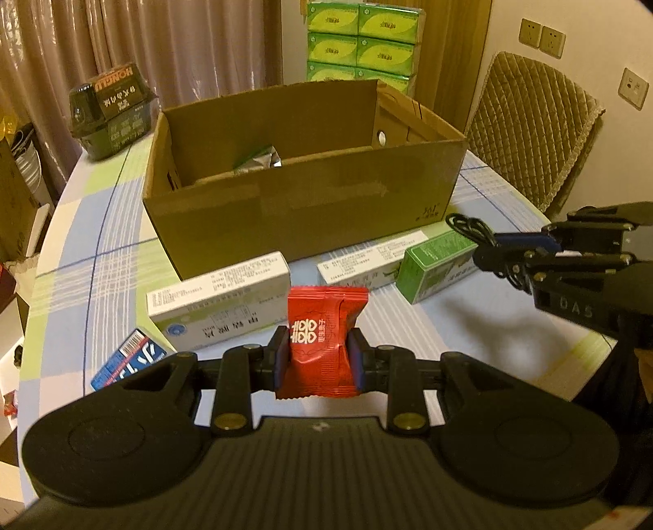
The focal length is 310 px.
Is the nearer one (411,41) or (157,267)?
(157,267)

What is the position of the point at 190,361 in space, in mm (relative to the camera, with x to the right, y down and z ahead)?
(-44, 31, 88)

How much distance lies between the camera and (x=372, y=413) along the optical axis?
233 mm

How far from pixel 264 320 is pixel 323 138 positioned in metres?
0.324

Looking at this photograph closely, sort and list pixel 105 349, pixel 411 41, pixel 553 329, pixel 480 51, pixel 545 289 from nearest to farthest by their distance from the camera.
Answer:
pixel 545 289 < pixel 105 349 < pixel 553 329 < pixel 411 41 < pixel 480 51

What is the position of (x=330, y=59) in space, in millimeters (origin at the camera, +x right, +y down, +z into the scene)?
(12, -494, 617)

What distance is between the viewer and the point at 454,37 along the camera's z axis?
719mm

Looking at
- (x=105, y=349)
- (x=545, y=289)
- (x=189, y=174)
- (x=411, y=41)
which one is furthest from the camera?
(x=411, y=41)

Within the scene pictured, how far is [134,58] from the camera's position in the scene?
0.976m

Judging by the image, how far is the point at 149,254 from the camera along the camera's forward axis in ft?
1.111

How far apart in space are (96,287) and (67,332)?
0.071 meters

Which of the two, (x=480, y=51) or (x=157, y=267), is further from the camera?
(x=480, y=51)

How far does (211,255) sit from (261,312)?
7.7 centimetres

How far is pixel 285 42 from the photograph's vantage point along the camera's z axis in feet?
3.846

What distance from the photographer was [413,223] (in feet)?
1.219

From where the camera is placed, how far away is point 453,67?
2.662 feet

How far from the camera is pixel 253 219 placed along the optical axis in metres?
0.269

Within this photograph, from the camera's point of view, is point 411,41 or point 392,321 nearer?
point 392,321

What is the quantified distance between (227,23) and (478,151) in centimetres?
125.6

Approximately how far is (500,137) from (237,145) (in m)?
0.845

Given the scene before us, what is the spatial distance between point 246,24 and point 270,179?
1.414 metres

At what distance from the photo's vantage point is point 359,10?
0.497 m

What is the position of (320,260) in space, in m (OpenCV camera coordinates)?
(-0.007, -0.005, 0.341)
